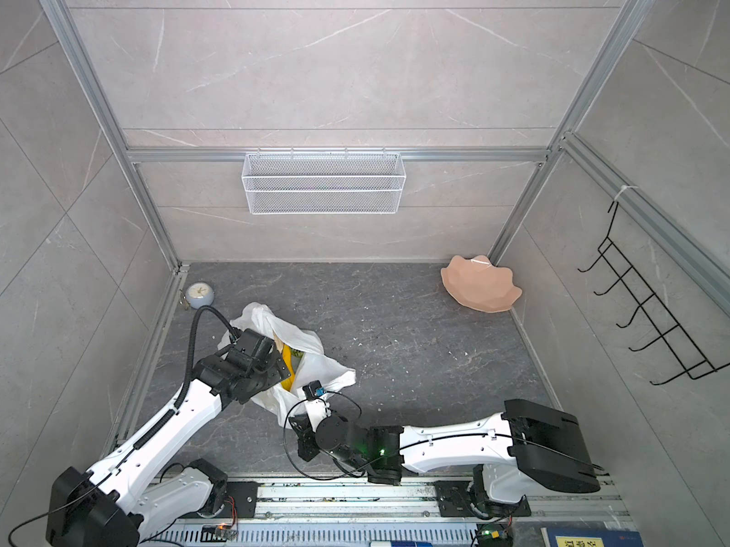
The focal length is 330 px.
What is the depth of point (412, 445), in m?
0.541
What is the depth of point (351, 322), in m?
1.062
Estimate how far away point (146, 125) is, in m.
0.882
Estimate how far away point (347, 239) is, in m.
1.189
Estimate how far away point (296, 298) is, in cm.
112.2
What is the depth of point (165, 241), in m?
1.162
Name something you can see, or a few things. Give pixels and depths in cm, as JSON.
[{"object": "white wire mesh basket", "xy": [378, 187], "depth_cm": 89.6}, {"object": "pink shell-shaped bowl", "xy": [482, 286], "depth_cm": 114.1}]
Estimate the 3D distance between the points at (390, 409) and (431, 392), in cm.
12.8
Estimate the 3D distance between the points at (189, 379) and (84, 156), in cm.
66.3
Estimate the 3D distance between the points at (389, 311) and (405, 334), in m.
0.096
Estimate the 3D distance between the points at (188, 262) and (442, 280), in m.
0.911
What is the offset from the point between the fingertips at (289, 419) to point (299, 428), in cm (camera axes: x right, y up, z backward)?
2.5, -1.2, 2.2
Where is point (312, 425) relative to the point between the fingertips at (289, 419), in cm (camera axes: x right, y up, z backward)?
5.4, 1.8, 7.6
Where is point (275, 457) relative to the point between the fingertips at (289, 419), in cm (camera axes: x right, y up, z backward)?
-3.9, -12.0, -6.7
